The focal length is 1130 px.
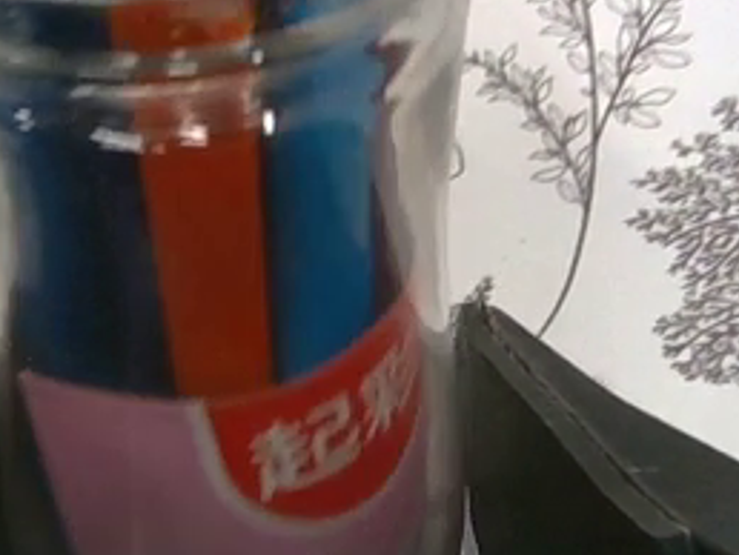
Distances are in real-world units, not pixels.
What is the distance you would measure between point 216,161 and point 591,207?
0.326 feet

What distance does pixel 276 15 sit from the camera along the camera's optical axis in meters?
0.08

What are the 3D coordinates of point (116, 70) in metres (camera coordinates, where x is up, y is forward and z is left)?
(0.015, 0.079, 0.018)

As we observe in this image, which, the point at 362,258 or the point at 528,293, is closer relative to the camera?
the point at 362,258

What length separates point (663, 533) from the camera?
0.259 ft

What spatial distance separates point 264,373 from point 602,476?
0.03 metres

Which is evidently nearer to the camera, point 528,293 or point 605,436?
point 605,436

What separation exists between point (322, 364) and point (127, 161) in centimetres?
2.5

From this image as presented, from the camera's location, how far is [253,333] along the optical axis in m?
0.09

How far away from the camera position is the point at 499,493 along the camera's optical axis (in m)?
0.12

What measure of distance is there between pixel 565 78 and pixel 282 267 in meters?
0.10

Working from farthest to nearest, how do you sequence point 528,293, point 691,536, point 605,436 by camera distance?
1. point 528,293
2. point 605,436
3. point 691,536

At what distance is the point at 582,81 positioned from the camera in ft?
0.59

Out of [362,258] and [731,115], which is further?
[731,115]

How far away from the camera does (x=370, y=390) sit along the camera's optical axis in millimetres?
101

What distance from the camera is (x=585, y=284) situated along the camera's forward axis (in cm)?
16.7

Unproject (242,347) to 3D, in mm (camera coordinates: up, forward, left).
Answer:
(-6, 92, 11)

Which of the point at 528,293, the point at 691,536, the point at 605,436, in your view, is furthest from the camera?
the point at 528,293

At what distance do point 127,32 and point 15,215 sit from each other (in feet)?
0.06

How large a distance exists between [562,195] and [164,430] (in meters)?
0.09

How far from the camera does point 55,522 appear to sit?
0.355ft

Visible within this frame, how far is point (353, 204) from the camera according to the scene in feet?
0.30

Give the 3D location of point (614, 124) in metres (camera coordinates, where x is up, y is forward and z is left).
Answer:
(0.024, 0.177, -0.038)
